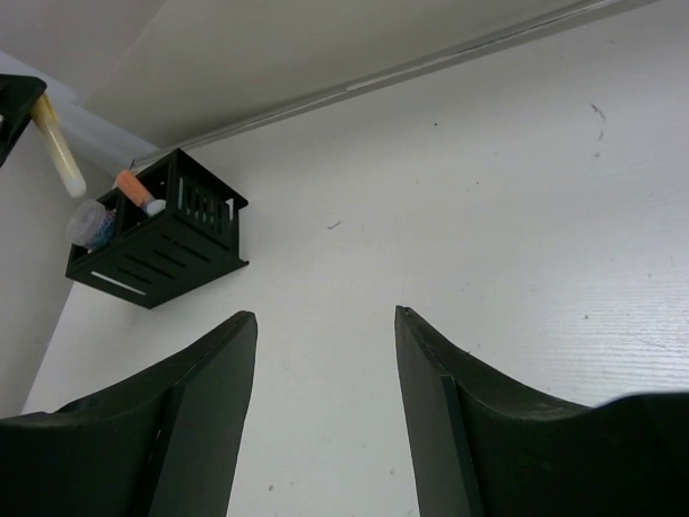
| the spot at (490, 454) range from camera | 5.4 centimetres |
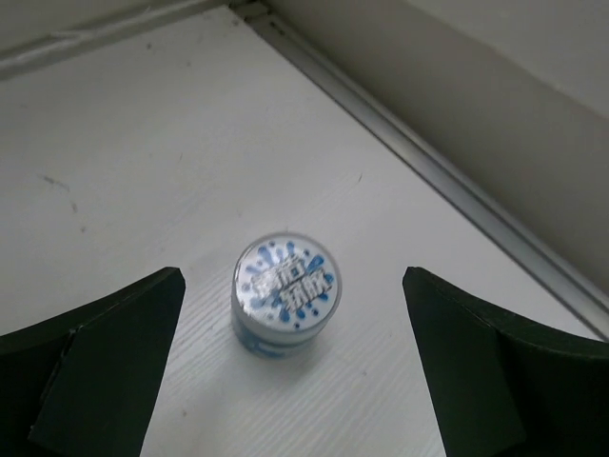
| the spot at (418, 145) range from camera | 40.2 centimetres |
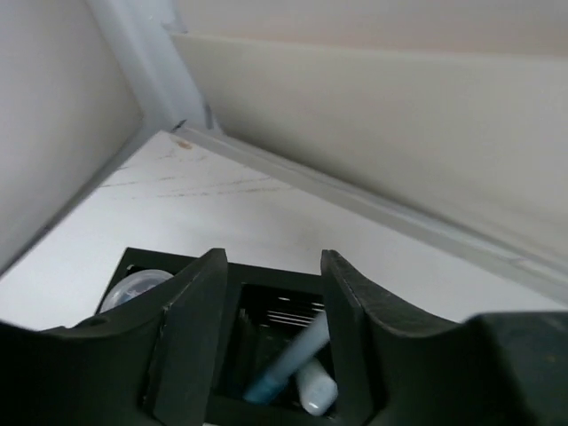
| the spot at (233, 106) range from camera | 52.7 centimetres |
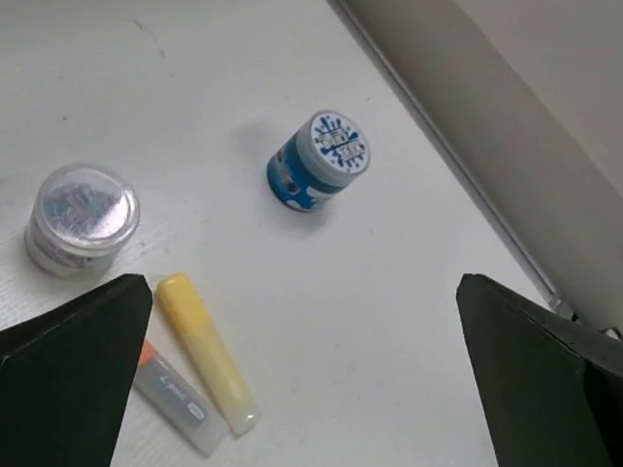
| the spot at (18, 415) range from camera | 8.8 centimetres |
